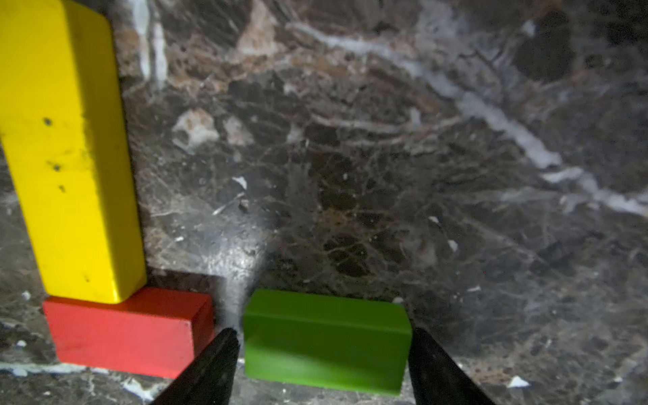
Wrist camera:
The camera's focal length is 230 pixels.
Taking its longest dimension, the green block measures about 5.9 centimetres.
